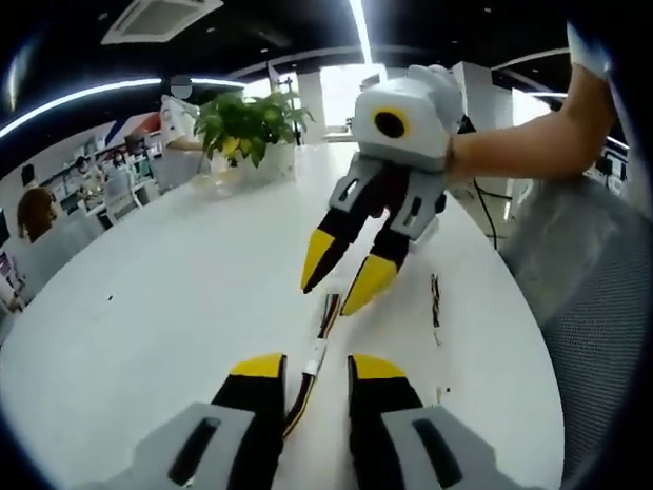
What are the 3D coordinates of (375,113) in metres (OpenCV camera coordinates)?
(0.036, -0.096, 0.140)

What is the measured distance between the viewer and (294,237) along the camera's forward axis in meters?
0.35

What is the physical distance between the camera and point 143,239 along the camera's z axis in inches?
16.51

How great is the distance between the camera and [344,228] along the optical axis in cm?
17.4

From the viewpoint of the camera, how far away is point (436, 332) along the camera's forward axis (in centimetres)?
17.4

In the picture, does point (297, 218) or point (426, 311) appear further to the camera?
point (297, 218)

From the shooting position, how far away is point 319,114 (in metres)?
4.71

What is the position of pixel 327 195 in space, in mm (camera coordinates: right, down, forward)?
(1, -115, 509)

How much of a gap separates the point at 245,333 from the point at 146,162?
13.581 feet

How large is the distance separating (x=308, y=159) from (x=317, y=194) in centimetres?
58.5

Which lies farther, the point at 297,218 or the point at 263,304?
the point at 297,218

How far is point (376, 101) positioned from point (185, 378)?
273 millimetres

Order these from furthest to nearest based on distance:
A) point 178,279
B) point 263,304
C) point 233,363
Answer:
point 178,279, point 263,304, point 233,363

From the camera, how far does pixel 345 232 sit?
0.17 metres

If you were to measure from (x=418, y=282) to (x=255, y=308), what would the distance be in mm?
181

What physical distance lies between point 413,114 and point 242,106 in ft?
1.96

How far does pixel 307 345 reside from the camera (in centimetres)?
17.8

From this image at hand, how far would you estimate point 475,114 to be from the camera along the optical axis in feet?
10.11

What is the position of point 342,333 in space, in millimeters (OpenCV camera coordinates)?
(15, 78, 186)

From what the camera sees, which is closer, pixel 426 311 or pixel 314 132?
pixel 426 311

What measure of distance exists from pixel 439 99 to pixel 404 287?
0.19m

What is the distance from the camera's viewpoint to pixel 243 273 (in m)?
0.28

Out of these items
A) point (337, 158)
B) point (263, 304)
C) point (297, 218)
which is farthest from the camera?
point (337, 158)
